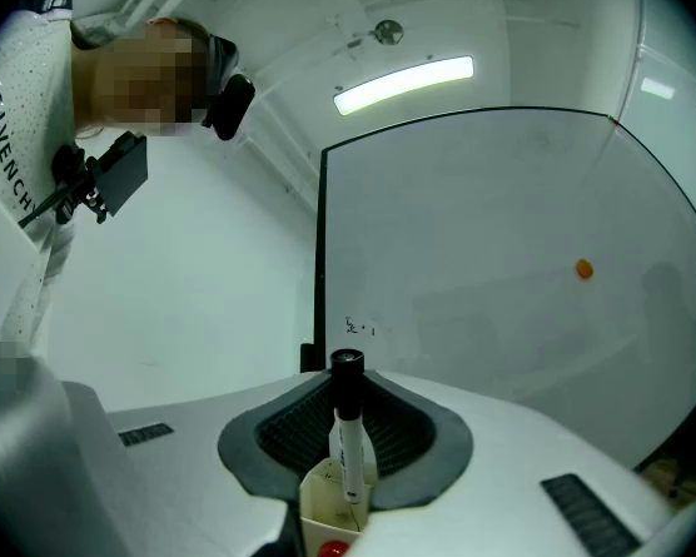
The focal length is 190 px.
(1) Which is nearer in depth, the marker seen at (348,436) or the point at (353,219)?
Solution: marker seen at (348,436)
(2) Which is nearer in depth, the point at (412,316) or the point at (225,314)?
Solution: point at (412,316)
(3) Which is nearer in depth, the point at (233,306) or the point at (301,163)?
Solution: point at (233,306)
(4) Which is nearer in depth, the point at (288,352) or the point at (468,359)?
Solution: point at (468,359)
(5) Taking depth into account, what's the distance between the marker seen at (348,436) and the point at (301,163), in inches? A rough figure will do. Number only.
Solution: 111
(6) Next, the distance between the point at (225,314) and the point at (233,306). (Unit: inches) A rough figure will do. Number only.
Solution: 4
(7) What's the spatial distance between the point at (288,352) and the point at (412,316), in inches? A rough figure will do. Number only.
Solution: 78
